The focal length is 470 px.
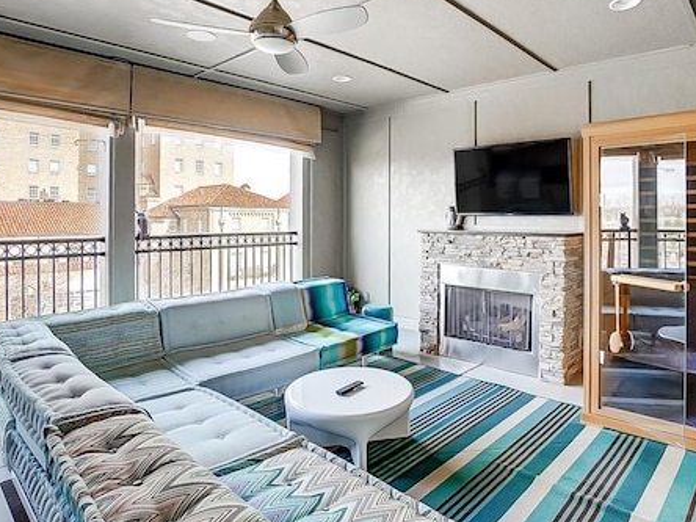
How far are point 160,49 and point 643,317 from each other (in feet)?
13.0

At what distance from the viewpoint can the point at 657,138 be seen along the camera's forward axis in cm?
268

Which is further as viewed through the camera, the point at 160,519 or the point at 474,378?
the point at 474,378

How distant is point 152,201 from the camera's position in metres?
4.45

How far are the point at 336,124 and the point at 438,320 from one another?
2.72m

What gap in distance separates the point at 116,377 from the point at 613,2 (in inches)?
144

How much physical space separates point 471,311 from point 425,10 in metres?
2.70

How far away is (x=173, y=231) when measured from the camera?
466cm

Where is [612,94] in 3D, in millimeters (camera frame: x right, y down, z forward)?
(2133, -1340, 3563)

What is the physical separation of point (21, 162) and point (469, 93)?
3.90 meters

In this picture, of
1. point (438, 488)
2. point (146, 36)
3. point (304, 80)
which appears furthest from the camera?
point (304, 80)

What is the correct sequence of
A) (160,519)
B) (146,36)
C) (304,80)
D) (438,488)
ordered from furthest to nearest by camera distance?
(304,80) → (146,36) → (438,488) → (160,519)

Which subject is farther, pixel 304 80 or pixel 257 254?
pixel 257 254

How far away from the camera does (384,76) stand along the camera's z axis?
412cm

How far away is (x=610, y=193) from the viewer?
2.92 meters

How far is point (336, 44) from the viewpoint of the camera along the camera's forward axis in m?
3.38

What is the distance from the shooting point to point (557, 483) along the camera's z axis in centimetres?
236

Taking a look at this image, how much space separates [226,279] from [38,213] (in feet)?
6.04

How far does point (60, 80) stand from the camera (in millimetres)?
3578

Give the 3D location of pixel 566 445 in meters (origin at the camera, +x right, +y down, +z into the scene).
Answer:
(1.29, 1.08, 2.73)

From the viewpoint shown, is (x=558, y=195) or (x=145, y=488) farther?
(x=558, y=195)

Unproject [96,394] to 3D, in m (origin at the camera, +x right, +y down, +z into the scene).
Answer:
(-0.85, 0.45, 1.70)

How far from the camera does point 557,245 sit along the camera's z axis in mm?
3719
